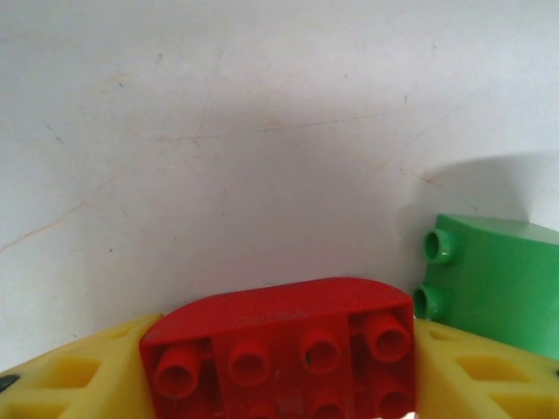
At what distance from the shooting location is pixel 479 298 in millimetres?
80

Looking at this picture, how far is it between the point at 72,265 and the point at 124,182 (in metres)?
0.026

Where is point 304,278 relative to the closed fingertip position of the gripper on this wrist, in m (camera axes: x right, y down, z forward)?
(0.005, -0.016, 0.001)

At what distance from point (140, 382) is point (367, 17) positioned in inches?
3.65

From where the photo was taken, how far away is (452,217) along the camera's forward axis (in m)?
0.090

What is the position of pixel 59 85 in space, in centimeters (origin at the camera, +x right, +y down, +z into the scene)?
(-5.1, -2.9, 7.9)

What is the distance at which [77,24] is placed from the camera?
0.077m

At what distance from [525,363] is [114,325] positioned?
0.313 feet

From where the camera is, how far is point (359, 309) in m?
0.077

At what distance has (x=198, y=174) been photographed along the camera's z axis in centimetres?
8.6

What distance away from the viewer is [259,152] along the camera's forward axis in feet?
0.284

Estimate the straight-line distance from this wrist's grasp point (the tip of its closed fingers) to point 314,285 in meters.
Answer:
0.017

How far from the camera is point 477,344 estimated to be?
7.3 cm

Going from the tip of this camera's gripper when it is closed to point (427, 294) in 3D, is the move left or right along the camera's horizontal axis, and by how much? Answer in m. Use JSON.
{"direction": "right", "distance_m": 0.037}

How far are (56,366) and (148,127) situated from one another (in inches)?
2.14

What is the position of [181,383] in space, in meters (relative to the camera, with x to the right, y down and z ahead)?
(-0.021, 0.037, 0.073)

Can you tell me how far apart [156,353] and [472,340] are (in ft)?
0.226

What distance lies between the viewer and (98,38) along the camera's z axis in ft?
0.256

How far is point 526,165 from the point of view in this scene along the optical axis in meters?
0.093

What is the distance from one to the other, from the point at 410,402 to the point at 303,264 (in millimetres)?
40

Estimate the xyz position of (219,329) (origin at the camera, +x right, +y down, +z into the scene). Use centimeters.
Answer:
(-1.3, 2.7, 7.5)
